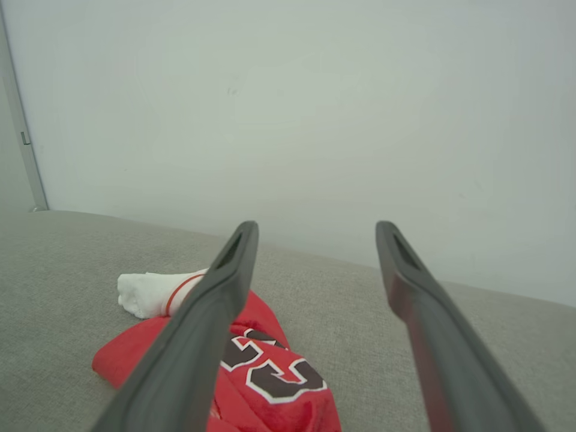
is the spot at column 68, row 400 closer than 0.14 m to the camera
no
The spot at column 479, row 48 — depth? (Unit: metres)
0.461 m
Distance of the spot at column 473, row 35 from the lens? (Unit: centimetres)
45.8 cm
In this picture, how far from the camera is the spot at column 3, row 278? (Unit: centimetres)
37.9 cm
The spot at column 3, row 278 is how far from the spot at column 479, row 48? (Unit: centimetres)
78.0 cm
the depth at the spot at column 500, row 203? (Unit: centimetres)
52.2 cm
